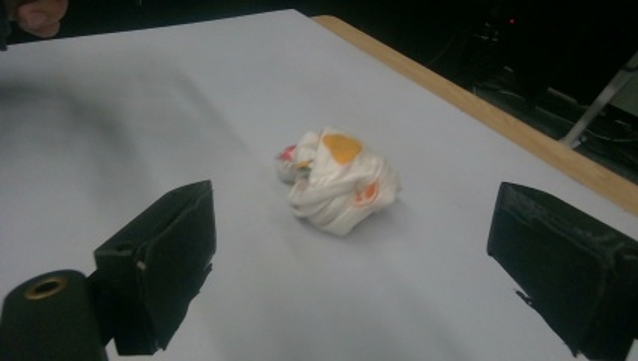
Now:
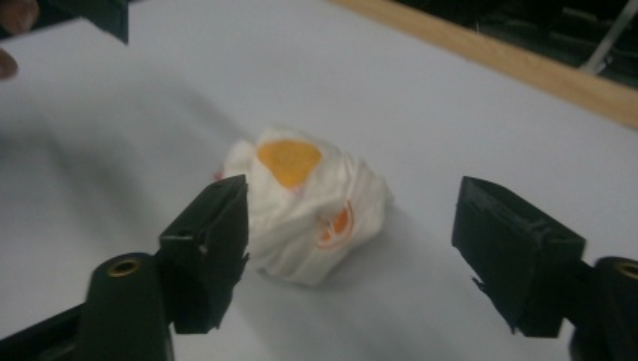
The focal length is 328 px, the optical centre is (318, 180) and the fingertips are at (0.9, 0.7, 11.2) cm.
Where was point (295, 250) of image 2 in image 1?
[338, 204]
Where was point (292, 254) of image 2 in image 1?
[335, 207]
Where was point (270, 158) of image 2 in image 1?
[330, 144]
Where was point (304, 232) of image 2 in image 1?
[346, 193]
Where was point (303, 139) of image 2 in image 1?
[350, 136]
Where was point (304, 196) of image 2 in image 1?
[350, 170]
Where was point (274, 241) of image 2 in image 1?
[327, 195]
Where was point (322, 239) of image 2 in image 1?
[356, 200]
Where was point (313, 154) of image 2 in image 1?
[357, 146]
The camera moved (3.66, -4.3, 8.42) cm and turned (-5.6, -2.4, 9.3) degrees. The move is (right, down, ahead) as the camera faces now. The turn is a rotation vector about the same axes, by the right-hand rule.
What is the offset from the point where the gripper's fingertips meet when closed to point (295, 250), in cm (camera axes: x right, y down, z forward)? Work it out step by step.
In image 1: (338, 204)
Lens distortion: small
Without the rotation = (338, 204) rotated by (5.6, 2.4, -9.3) degrees = (353, 167)
Disparity in y = 167 − 250 = -83 px
Pixels from centre = 167 − 180 = -13 px
Depth = (focal length × move down − pixels from centre × move ahead) ÷ disparity = (328 × (-4.3) − (-13) × 8.42) ÷ (-83) = (-1410.4 − (-109.46)) ÷ (-83) = -1300.94 ÷ (-83) = 15.7 cm
Right of the camera = (x − centre x) × depth ÷ focal length = (295 − 318) × 15.7 ÷ 328 = -1.1 cm
Down from the camera = (y − centre y) × depth ÷ focal length = (250 − 180) × 15.7 ÷ 328 = 3.4 cm
Offset = (right, down, depth) − fingertips = (-1.1, 3.4, 15.7) − (0.9, 0.7, 11.2) = (-2.0, 2.7, 4.5) cm
Between the fingers? no
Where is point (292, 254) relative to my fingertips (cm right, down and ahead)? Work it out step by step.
In image 1: (335, 207)
Lens distortion: small
Without the rotation = (335, 207) rotated by (5.6, 2.4, -9.3) degrees = (350, 171)
Disparity in y = 171 − 254 = -83 px
Pixels from centre = 171 − 180 = -9 px
Depth = (focal length × move down − pixels from centre × move ahead) ÷ disparity = (328 × (-4.3) − (-9) × 8.42) ÷ (-83) = (-1410.4 − (-75.78)) ÷ (-83) = -1334.62 ÷ (-83) = 16.1 cm
Right of the camera = (x − centre x) × depth ÷ focal length = (292 − 318) × 16.1 ÷ 328 = -1.3 cm
Down from the camera = (y − centre y) × depth ÷ focal length = (254 − 180) × 16.1 ÷ 328 = 3.6 cm
Offset = (right, down, depth) − fingertips = (-1.3, 3.6, 16.1) − (0.9, 0.7, 11.2) = (-2.2, 2.9, 4.9) cm
Between the fingers? no
